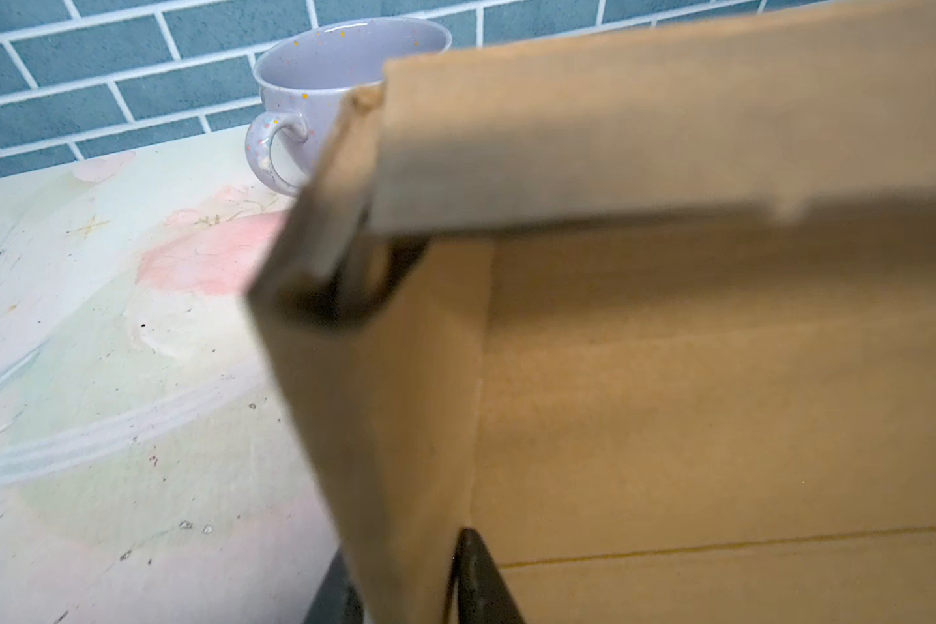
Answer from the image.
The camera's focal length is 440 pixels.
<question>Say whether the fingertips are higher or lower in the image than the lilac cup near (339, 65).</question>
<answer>Lower.</answer>
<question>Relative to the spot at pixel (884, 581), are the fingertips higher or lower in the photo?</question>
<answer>Higher.</answer>
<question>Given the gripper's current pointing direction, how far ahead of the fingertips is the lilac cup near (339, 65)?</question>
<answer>Approx. 28.8 cm.</answer>
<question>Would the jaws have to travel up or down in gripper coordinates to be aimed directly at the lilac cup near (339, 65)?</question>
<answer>Up.</answer>
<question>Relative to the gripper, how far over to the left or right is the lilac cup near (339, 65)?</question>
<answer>Left 4.3 cm.</answer>
